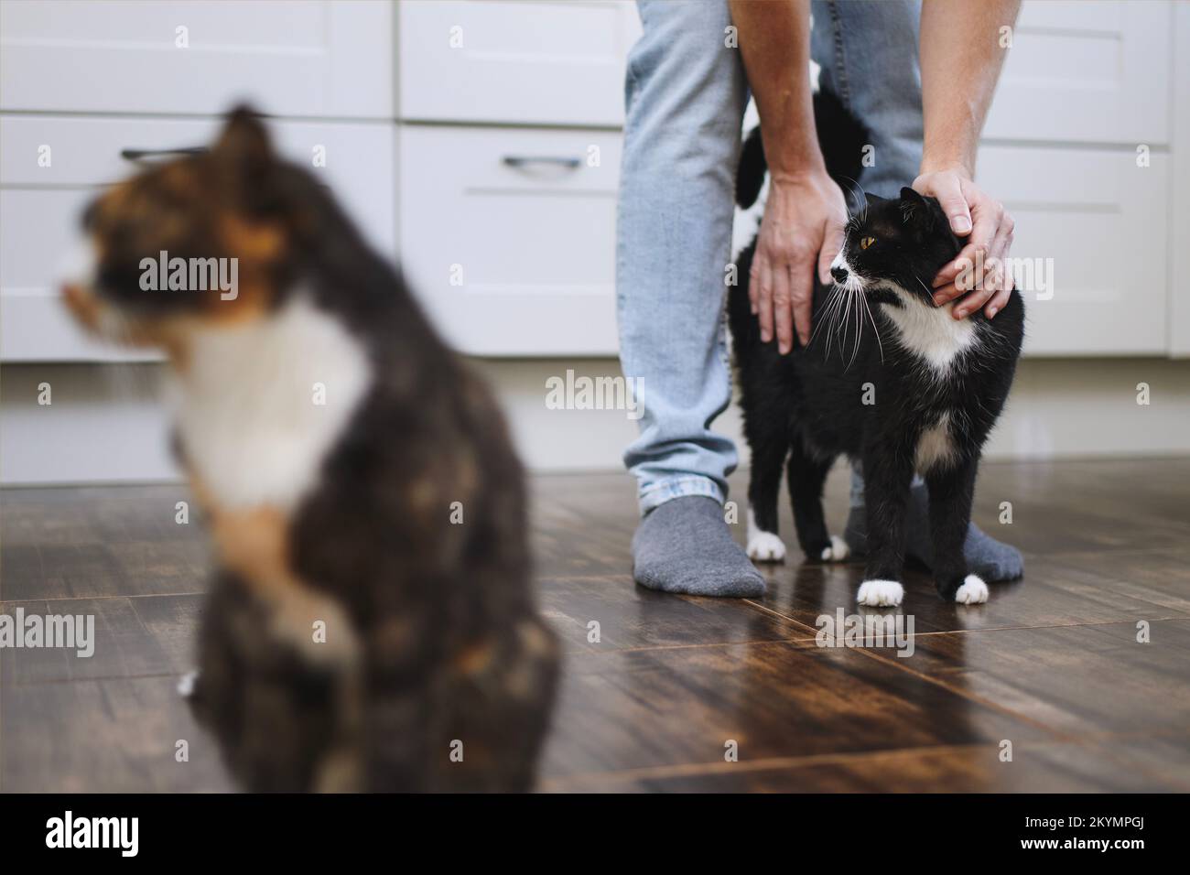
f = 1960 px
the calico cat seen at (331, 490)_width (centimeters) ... 18.1
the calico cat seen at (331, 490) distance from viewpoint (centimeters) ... 112.1
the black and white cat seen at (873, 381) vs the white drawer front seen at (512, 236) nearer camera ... black and white cat
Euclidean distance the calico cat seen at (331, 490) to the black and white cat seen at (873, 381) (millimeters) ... 808
